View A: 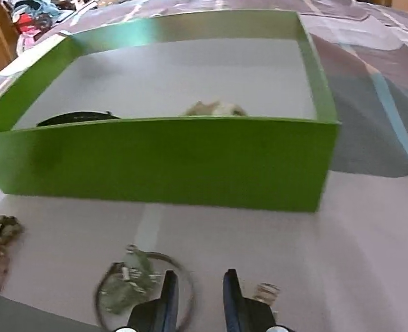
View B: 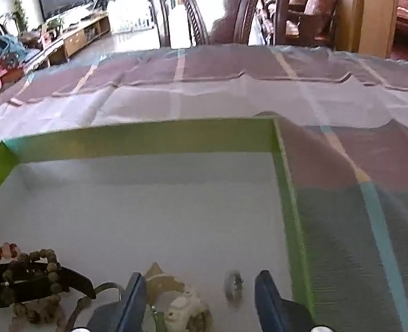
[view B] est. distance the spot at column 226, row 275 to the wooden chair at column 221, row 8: 34.7 inches
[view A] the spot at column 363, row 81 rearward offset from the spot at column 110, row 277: 4.8 inches
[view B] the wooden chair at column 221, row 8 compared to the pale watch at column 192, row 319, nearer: the pale watch
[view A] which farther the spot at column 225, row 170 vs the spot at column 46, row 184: the spot at column 46, row 184
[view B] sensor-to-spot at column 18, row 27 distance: 115.0 inches
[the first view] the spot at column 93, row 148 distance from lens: 6.7 inches
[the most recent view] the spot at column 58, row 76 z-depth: 24.3 inches
